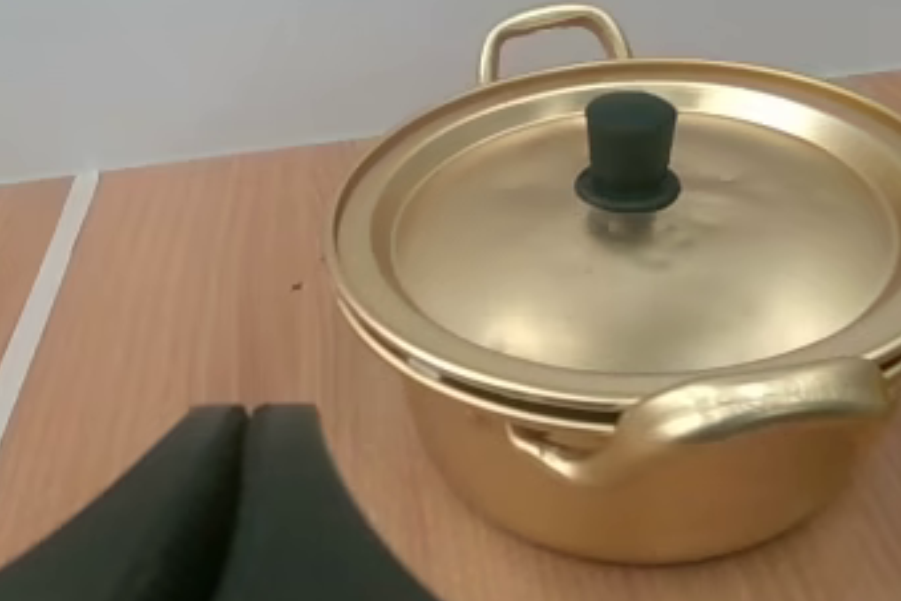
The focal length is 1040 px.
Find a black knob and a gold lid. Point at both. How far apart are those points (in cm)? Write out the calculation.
Black knob: pixel (628, 179), depth ≈ 27.2 cm
Gold lid: pixel (822, 230), depth ≈ 26.9 cm
Offset in the image plane ≈ 5.2 cm
Depth offset = 27.2 − 26.9 = 0.3 cm
Straight-line distance = √(offset in the image plane² + depth offset²) = √(5.2² + 0.3²) = 5.2 cm
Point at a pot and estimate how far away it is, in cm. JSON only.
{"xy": [652, 285], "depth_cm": 25.4}
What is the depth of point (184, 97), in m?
0.48
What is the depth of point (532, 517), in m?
0.27
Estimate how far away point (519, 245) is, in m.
0.28
